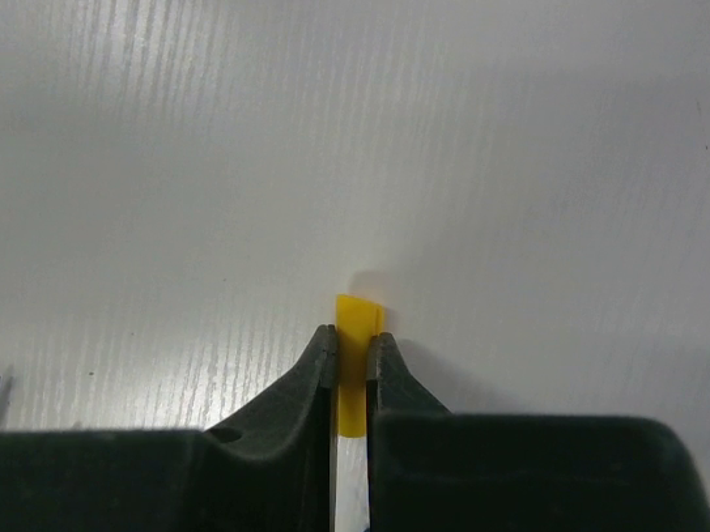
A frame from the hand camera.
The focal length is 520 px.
Find the depth of the yellow cap at pixel (360, 311). Use a full sentence.

As far as I can tell, the yellow cap at pixel (360, 311) is 0.150 m from the camera.

How far into the scene is point (92, 76), counting from the camera? Use a full sentence.

The image puts point (92, 76) at a depth of 0.158 m.

Tell me how far into the scene point (671, 347) sits, measured from the camera. Use a full sentence.

The image puts point (671, 347) at a depth of 0.146 m.

What distance is there between the yellow cap at pixel (360, 311) and point (272, 438)? Use a full sentence.

The distance of the yellow cap at pixel (360, 311) from point (272, 438) is about 0.079 m.

